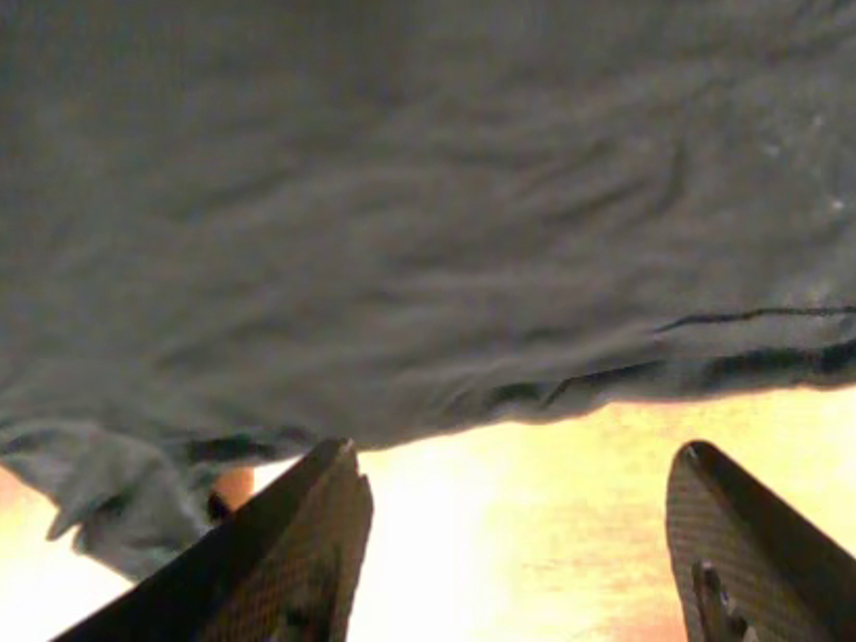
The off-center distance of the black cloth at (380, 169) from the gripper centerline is 50 mm left.
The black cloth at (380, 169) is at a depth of 246 mm.
